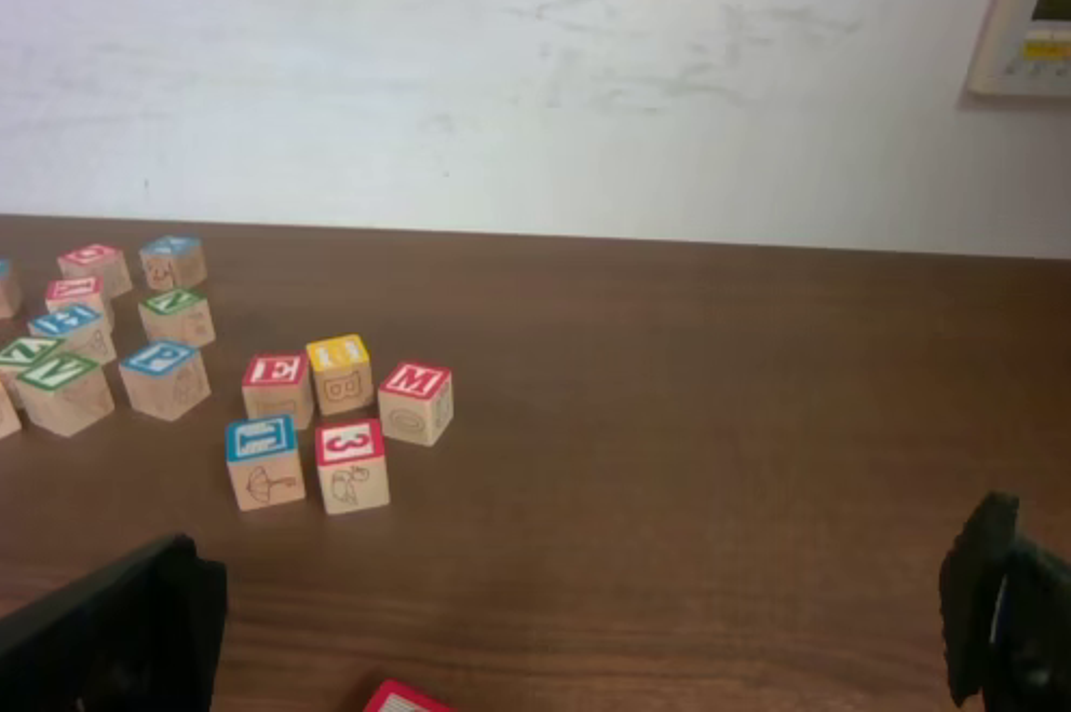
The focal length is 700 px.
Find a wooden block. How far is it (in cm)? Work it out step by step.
Pixel: (262, 443)
Opposite edges: (256, 418), (270, 504)
Span in pixels = sqrt((270 - 256)^2 + (504 - 418)^2) = 87 px
Actual span: about 4.1 cm
Distance = focal length * actual span / span in pixels = 700 * 4.1 / 87 = 33.0 cm
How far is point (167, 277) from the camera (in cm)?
50.7
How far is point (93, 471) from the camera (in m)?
0.349
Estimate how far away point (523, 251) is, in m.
0.600
